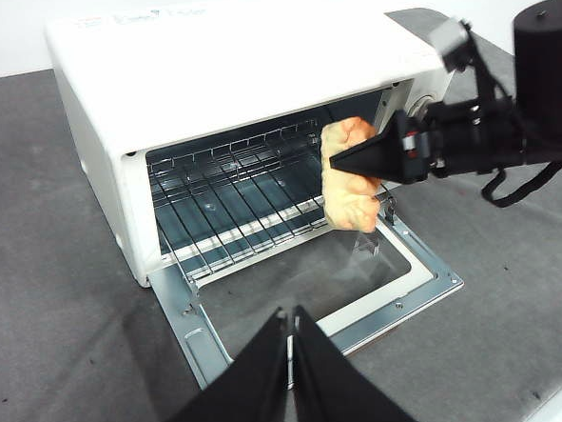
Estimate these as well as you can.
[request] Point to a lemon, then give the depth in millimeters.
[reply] No lemon in view, so I can't say.
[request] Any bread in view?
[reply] Yes
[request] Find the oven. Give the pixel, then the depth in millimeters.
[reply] (x=217, y=58), 397 millimetres
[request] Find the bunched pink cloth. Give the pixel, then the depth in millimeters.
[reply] I don't see any bunched pink cloth in this image.
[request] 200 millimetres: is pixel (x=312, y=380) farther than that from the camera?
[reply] No
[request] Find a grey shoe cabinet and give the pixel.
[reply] This image doesn't seem to have a grey shoe cabinet in it.
